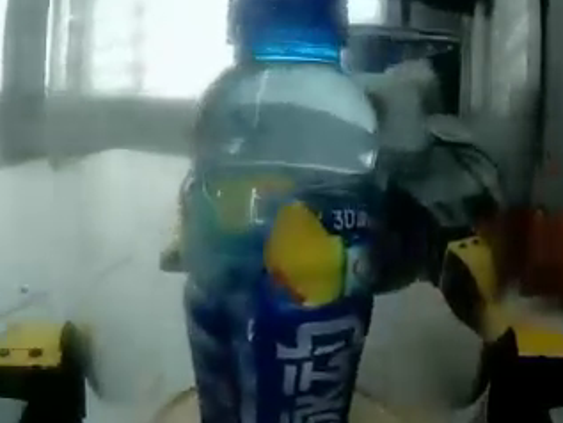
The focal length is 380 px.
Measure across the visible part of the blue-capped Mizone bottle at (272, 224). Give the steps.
Real size ≈ 5.6 cm
Edges: (183, 224), (375, 224)
Size in the image = 375 - 183 = 192 px
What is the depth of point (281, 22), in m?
0.10
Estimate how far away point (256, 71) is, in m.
0.10
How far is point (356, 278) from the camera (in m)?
0.10
